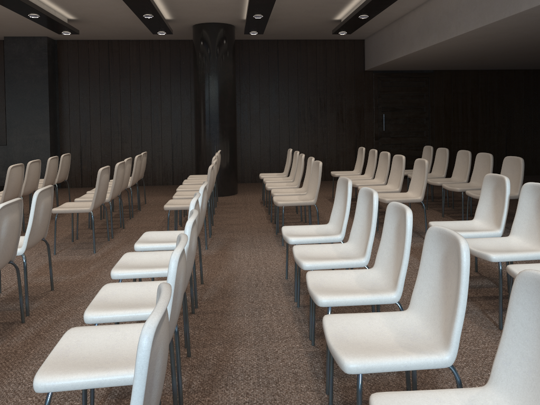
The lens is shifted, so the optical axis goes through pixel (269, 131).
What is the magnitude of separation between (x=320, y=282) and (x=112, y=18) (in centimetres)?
666

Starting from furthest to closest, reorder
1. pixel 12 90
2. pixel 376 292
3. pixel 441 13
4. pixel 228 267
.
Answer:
1. pixel 12 90
2. pixel 441 13
3. pixel 228 267
4. pixel 376 292

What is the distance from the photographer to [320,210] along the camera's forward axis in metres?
7.03

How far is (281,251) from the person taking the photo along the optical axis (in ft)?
15.9

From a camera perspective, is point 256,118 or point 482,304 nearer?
point 482,304

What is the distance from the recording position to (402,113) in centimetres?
1049

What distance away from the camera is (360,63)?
34.0ft

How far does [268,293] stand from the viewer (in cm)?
367

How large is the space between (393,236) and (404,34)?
19.7 ft

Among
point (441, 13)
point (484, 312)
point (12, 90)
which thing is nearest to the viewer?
point (484, 312)

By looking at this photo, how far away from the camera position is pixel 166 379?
8.11ft

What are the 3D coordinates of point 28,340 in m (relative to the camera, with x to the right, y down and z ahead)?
(-1.54, 1.33, 2.94)

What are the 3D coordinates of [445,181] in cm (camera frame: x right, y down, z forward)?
(256, 73, 673)

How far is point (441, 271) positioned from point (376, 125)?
858 centimetres

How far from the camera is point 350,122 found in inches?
408

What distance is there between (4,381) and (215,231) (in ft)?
11.1

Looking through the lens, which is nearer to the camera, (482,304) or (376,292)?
(376,292)

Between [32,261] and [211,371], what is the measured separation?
2924 millimetres

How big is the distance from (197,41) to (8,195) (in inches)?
165

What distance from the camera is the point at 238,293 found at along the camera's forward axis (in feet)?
12.1

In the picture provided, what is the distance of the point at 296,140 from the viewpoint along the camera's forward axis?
10.3m

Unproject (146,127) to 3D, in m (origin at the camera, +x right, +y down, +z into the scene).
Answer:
(-2.67, -0.08, 9.99)

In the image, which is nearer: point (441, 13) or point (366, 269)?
point (366, 269)
